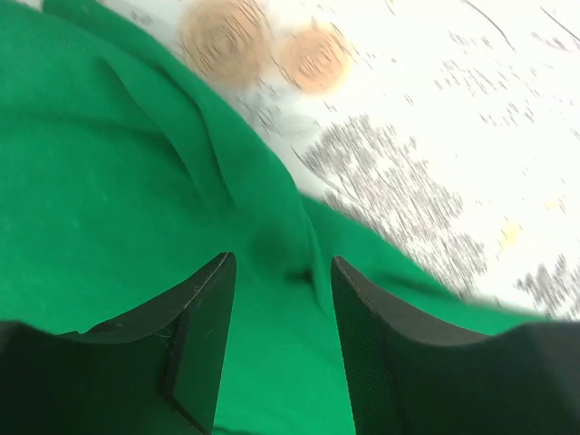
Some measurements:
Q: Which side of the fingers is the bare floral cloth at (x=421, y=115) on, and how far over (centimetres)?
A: 6.7 centimetres to the right
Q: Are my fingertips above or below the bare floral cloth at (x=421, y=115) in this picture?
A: below
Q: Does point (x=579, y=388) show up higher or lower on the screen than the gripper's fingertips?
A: lower
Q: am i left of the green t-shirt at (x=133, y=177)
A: no
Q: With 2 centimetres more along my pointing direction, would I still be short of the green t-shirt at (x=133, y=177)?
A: yes
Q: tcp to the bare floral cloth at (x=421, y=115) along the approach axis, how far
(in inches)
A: 2.6 inches
